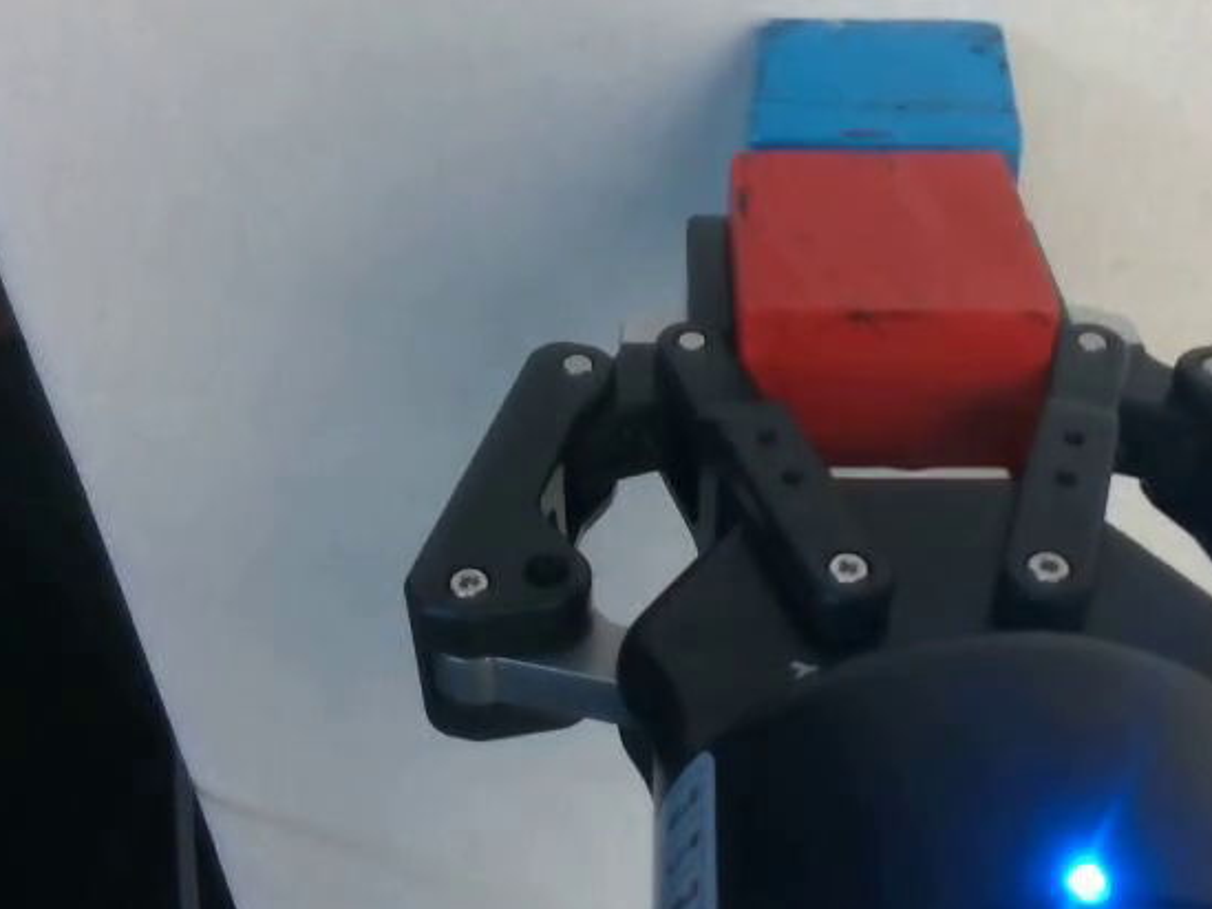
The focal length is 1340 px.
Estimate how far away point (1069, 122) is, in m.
0.290
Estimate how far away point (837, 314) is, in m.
0.180
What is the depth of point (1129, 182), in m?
0.298
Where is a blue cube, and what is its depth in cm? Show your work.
Location: (842, 87)
Edges: (758, 75), (1013, 99)
Size in the image = √((1013 − 758)² + (99 − 75)²) = 256 px
Real size ≈ 4.8 cm
Distance = focal length × real size / size in the image = 1340 × 4.8 / 256 = 25.1 cm
